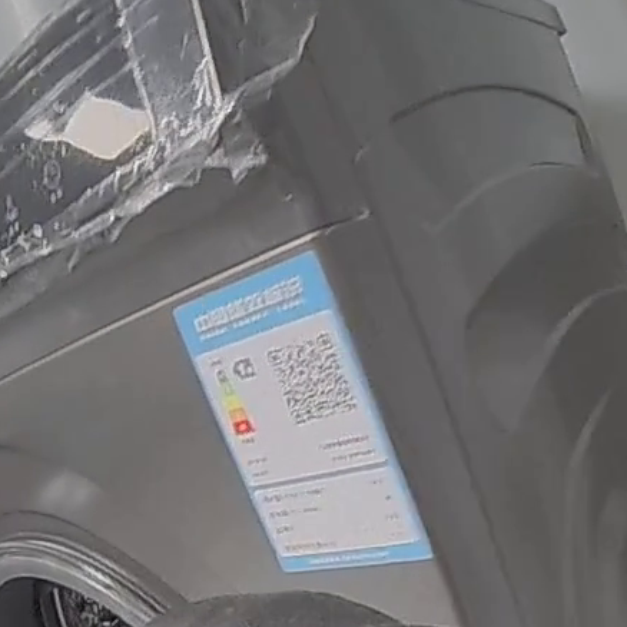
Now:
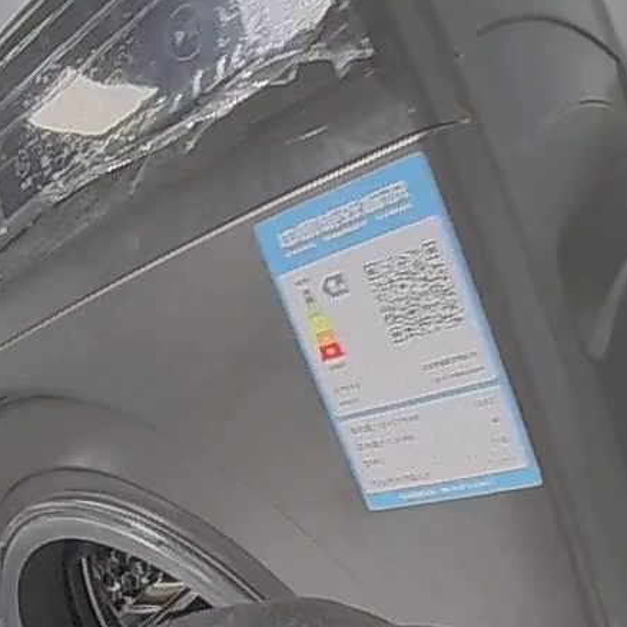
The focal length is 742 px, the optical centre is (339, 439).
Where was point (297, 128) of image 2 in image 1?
[205, 223]
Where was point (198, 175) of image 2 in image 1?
[125, 260]
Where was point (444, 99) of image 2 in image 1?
[341, 197]
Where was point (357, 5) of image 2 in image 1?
[251, 114]
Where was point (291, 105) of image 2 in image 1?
[198, 204]
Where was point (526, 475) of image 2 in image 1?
[418, 549]
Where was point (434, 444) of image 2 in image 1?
[336, 516]
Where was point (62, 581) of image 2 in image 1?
[32, 609]
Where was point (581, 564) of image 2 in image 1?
out of view
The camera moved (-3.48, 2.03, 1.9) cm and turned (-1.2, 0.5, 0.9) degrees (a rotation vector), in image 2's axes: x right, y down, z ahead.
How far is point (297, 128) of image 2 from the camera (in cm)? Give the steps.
Same point in image 1: (205, 223)
Lens distortion: too large to triangulate
Depth by eye ≈ 22.3 cm
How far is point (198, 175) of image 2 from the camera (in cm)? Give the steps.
Same point in image 1: (125, 260)
Lens distortion: too large to triangulate
Depth by eye ≈ 25.0 cm
